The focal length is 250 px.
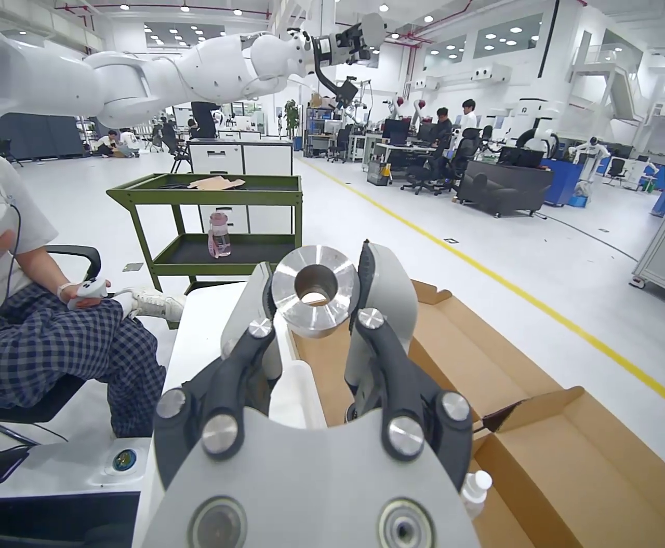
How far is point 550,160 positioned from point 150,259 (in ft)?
16.19

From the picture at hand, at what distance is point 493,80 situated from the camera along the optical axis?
4.62 m

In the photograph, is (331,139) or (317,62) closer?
(317,62)

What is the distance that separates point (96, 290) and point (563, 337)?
2120 mm

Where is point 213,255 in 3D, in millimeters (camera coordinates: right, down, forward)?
(-535, -39, 1206)

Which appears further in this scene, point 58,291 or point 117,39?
point 117,39

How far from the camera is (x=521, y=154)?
9.583 ft

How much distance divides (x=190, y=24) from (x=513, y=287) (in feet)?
26.45

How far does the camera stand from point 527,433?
31.9 centimetres

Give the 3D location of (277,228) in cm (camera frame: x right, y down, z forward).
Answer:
(-39.8, -30.6, 215.6)

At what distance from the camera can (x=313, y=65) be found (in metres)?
0.49

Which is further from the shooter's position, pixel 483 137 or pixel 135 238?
pixel 483 137

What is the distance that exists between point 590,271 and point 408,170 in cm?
299.8

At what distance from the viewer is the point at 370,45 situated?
466 mm

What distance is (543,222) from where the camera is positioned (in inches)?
117.91

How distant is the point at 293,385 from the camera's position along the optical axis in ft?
1.29

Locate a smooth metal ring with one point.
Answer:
(314,318)

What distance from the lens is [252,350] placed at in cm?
8.1
